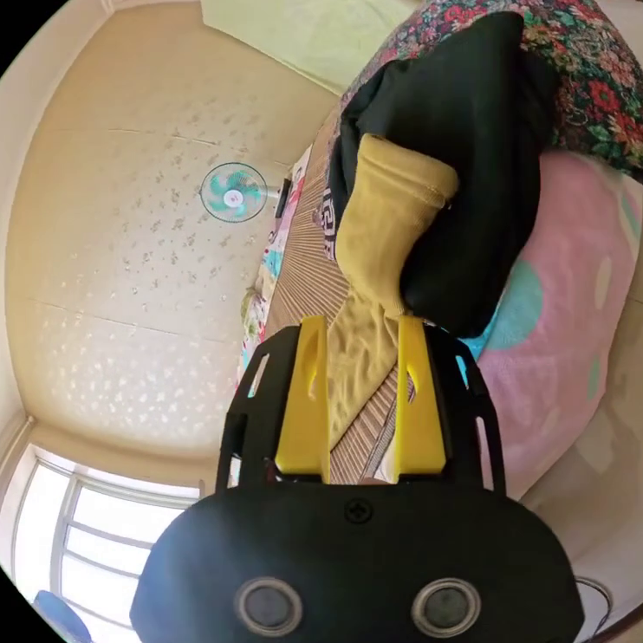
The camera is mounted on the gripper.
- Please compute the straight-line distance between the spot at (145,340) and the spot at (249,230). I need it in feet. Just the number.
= 4.1
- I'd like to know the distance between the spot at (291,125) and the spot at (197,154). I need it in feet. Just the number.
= 2.4
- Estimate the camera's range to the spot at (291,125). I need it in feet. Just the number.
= 4.9
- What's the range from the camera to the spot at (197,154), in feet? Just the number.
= 4.6
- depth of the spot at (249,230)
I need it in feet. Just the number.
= 5.7
